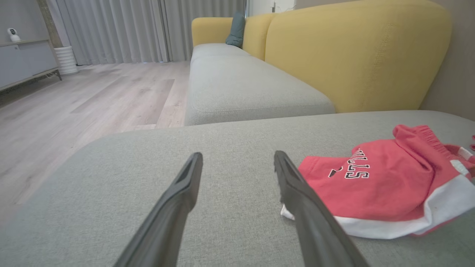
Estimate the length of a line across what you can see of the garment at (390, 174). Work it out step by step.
True size ≈ 12.1 cm
Edges: (378, 140), (411, 233)
Size in the image = √((411 - 378)² + (233 - 140)²) = 99 px
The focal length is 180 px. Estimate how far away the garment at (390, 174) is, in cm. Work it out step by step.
Depth = focal length · true size / size in the image = 180 · 12.1 / 99 = 22.0 cm
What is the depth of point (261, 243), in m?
0.19
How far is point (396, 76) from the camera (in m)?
0.58
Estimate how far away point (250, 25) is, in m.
1.84
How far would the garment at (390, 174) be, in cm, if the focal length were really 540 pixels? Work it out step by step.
Depth = focal length · true size / size in the image = 540 · 12.1 / 99 = 66.0 cm
